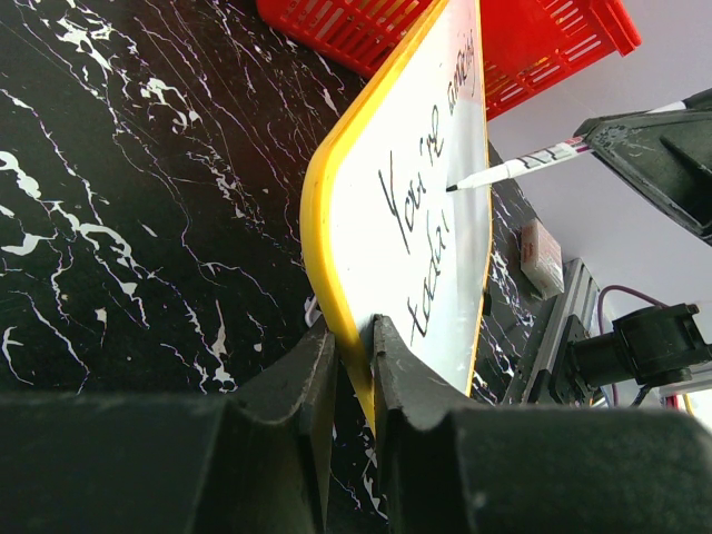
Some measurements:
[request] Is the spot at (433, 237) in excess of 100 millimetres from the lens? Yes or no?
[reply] yes
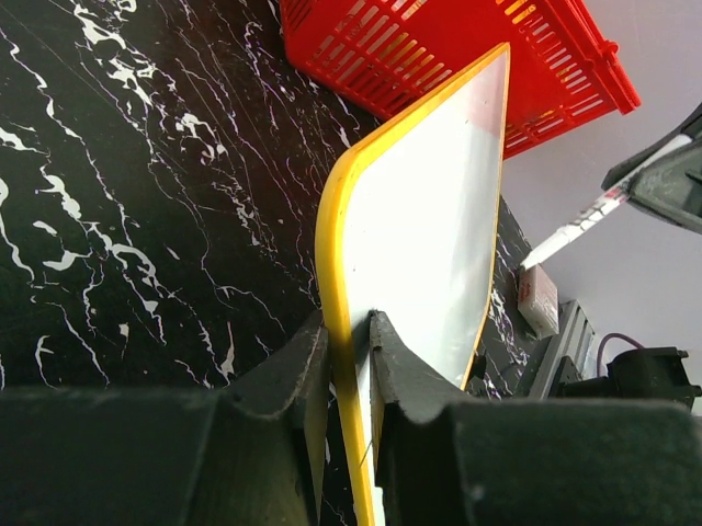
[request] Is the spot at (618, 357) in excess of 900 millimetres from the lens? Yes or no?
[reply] no
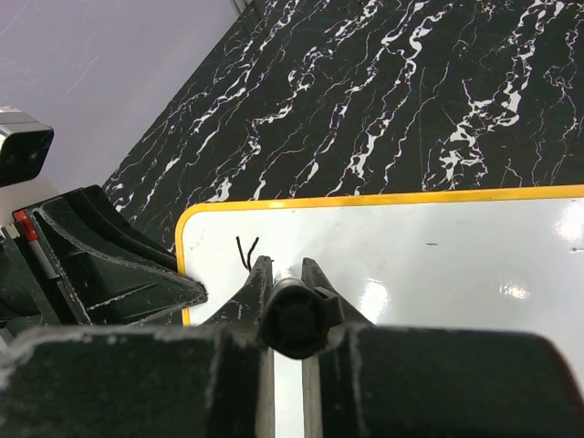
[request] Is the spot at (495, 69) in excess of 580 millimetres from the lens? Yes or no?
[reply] no
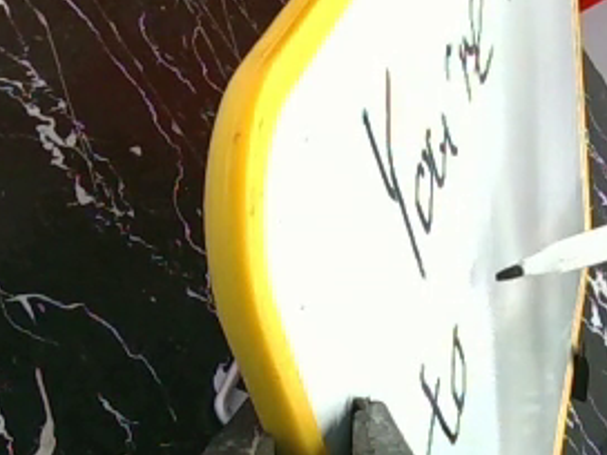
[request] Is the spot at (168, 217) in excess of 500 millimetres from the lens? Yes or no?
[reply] no
